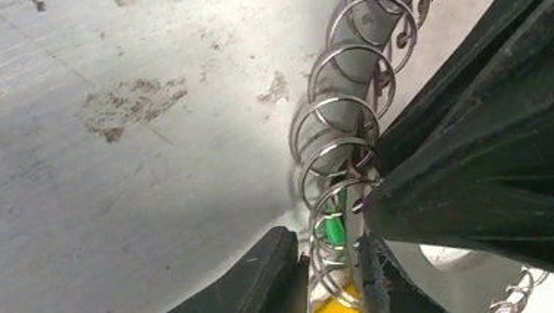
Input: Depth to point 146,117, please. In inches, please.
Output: 5.2
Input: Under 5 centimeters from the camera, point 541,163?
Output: no
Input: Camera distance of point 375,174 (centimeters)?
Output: 17.3
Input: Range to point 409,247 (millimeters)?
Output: 206
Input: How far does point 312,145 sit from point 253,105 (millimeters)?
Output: 23
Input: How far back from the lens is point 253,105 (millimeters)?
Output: 149
